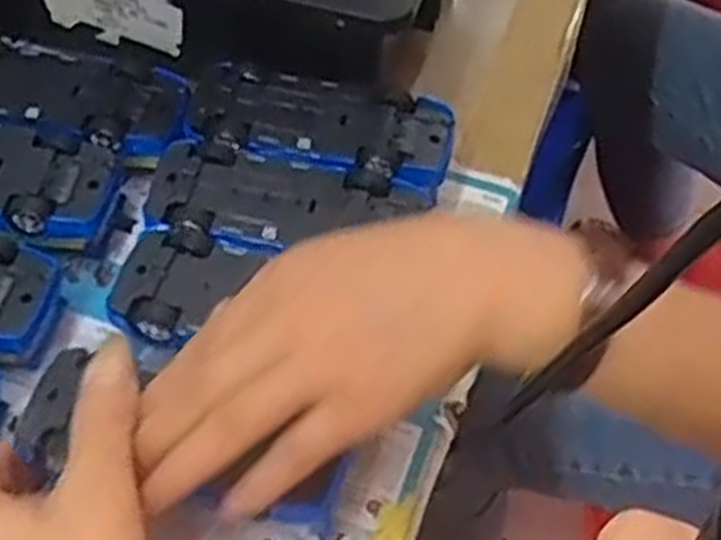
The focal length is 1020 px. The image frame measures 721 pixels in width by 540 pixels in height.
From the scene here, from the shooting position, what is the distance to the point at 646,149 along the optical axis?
3.461ft

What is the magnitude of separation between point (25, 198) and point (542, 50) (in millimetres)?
309

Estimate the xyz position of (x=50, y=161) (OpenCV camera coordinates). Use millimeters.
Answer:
(-147, -52, 482)

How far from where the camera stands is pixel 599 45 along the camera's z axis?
103.0 cm

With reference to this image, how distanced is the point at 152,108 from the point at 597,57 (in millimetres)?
647

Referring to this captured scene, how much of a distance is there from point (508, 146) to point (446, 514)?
411 mm

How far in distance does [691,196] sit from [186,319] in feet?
2.514

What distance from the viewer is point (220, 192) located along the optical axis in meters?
0.469

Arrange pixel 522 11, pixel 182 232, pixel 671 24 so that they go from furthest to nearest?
1. pixel 671 24
2. pixel 522 11
3. pixel 182 232

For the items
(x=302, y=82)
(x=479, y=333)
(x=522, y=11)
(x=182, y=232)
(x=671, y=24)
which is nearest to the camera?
(x=479, y=333)

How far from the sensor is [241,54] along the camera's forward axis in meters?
0.520

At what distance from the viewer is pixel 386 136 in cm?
49.4

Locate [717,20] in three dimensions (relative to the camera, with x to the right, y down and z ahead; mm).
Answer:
(333, -233, 941)

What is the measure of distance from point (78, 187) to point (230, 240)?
0.261ft

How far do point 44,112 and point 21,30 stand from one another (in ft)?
0.343

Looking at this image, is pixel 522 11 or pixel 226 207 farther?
pixel 522 11

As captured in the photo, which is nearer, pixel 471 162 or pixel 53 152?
pixel 53 152

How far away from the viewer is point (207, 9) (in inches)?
20.24

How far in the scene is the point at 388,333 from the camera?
347 millimetres

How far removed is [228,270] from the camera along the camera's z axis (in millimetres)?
447

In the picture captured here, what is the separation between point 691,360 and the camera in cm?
35.7

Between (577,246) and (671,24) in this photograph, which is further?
(671,24)

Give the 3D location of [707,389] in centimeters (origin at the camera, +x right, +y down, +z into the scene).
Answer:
(12.2, 4.2, 35.9)
